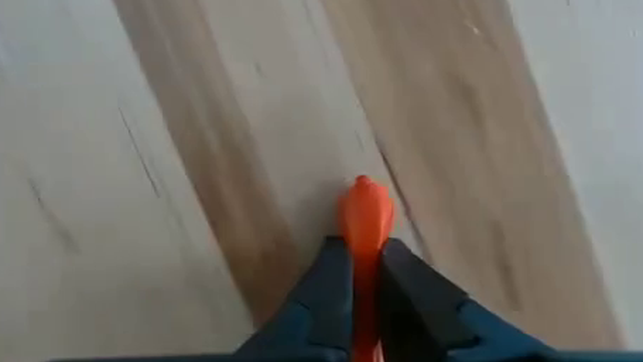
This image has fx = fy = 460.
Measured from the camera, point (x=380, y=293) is 9 centimetres away.
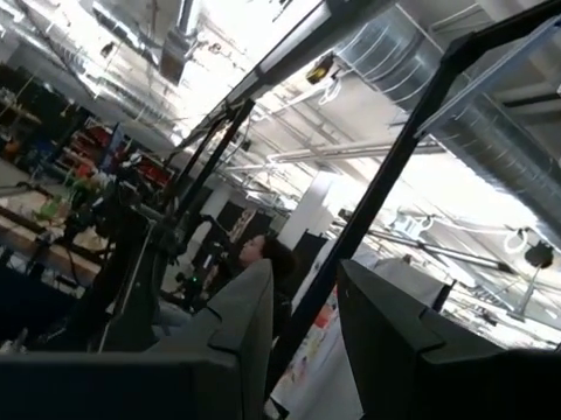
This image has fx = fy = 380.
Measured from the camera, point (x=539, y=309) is 460 centimetres away.
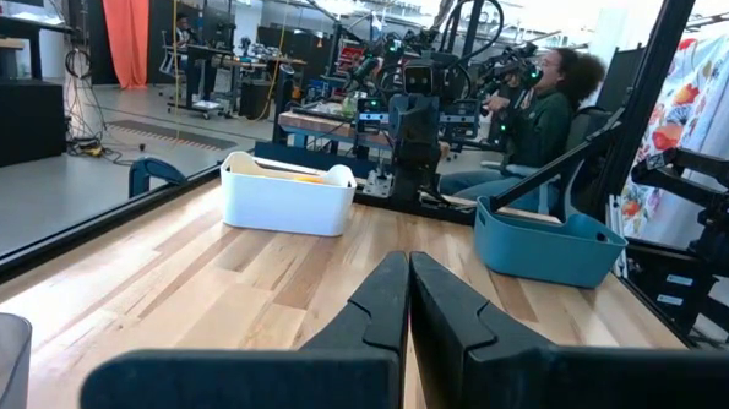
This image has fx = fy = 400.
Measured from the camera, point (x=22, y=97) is 285 centimetres away.
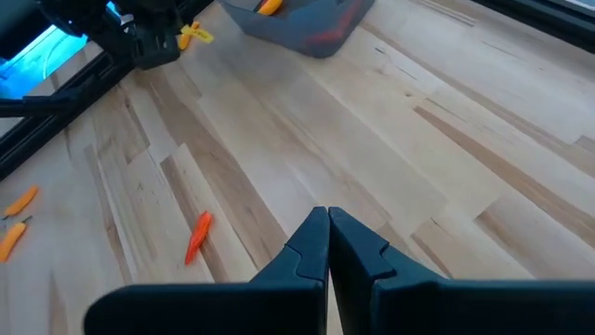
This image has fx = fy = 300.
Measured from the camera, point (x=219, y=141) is 38 centimetres away.
